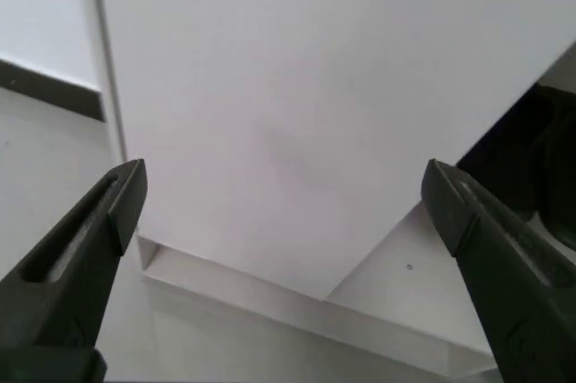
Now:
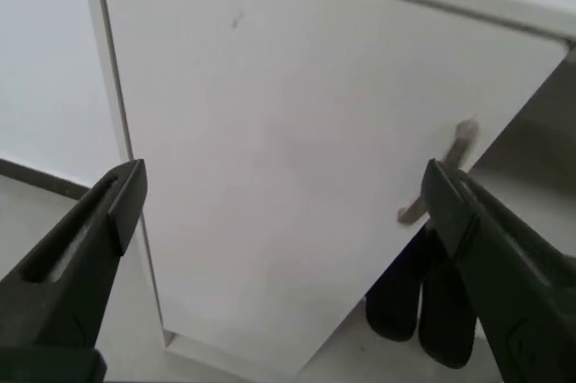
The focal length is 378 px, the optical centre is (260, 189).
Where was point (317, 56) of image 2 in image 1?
out of view
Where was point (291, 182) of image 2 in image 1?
out of view
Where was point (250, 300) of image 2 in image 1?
[276, 142]
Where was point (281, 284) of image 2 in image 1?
[341, 83]
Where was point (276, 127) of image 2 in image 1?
out of view
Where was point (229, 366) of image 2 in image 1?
[228, 296]
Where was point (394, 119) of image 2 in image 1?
out of view
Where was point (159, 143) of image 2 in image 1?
out of view
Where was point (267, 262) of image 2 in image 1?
[325, 19]
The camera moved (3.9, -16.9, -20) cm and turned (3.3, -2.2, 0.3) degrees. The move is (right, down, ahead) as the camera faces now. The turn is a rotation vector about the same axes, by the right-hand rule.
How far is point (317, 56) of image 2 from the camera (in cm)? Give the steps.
Match in image 1: out of view, so can't triangulate
Estimated depth ≈ 24.0 cm
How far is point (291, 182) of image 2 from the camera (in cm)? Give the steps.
Match in image 1: out of view, so can't triangulate
Estimated depth ≈ 32.5 cm
